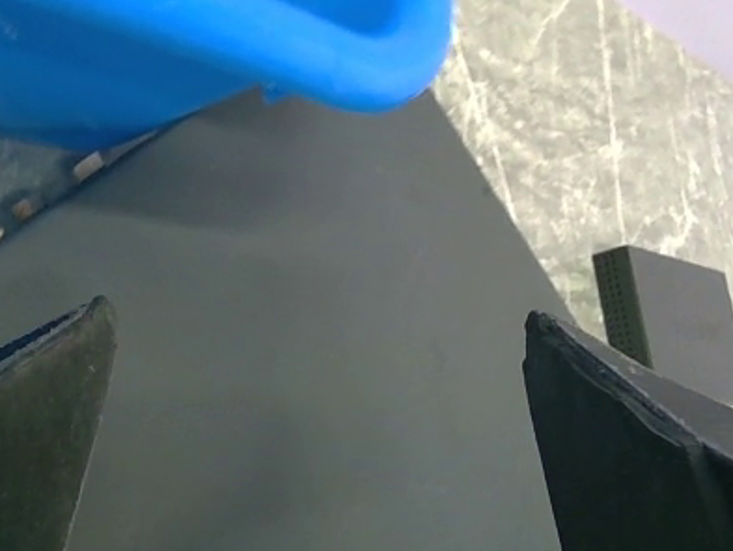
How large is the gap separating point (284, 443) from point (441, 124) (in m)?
0.161

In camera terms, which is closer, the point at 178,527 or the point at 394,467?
the point at 178,527

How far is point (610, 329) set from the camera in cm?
46.3

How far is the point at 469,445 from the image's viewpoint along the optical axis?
10.96 inches

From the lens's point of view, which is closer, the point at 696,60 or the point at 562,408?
the point at 562,408

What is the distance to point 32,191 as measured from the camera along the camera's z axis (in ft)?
0.746

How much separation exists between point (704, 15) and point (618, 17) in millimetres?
120

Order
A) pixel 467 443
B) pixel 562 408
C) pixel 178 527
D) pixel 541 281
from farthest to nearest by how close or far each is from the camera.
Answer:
1. pixel 541 281
2. pixel 467 443
3. pixel 178 527
4. pixel 562 408

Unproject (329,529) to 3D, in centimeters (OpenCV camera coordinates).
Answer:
(-1.1, 7.6, 22.4)

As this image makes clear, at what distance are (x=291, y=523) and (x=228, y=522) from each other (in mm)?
22

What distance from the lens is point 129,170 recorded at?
204 millimetres

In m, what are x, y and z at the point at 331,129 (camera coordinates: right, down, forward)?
(-0.013, -0.054, 0.267)

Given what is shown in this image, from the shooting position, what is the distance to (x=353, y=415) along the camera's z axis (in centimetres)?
24.2

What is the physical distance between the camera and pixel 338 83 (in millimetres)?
153

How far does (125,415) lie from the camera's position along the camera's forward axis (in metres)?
0.186

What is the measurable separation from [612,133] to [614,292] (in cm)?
15.2

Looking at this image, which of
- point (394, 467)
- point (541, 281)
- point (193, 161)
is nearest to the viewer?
point (193, 161)

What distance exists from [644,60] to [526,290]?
1.342 feet

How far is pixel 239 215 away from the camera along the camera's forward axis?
0.228 m

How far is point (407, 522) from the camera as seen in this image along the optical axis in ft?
0.810

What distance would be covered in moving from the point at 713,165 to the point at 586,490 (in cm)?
67.2

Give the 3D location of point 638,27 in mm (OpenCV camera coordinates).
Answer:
(248, -226, 657)

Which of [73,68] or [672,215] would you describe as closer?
[73,68]
